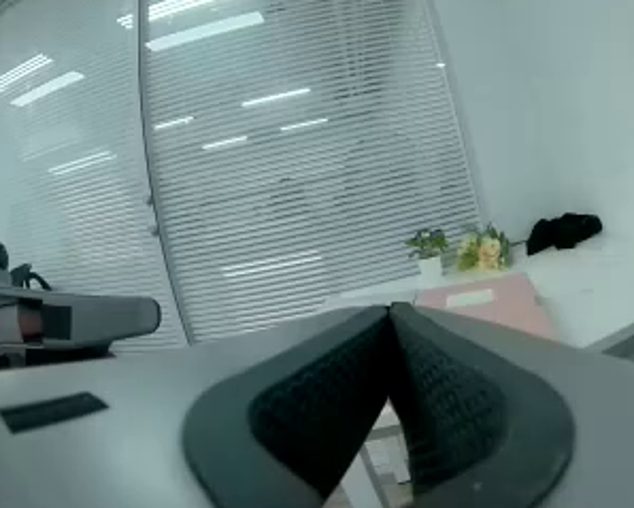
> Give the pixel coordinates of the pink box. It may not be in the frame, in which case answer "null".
(479, 300)
